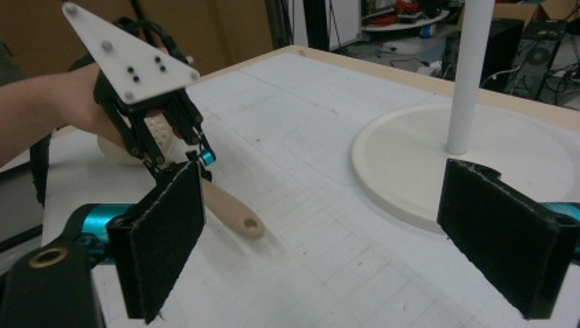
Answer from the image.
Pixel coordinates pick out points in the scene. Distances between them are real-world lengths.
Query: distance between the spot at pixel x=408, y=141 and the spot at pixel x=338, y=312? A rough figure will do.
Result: My estimate is 20 centimetres.
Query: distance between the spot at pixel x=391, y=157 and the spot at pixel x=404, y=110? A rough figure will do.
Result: My estimate is 10 centimetres.
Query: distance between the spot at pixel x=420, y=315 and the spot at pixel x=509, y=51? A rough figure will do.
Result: My estimate is 178 centimetres.
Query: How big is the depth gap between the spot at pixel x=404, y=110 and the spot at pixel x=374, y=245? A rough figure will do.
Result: My estimate is 14 centimetres.
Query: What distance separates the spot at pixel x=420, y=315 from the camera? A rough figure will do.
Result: I'd estimate 19 centimetres.
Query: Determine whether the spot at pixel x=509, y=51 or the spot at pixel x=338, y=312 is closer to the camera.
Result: The spot at pixel x=338, y=312 is closest.
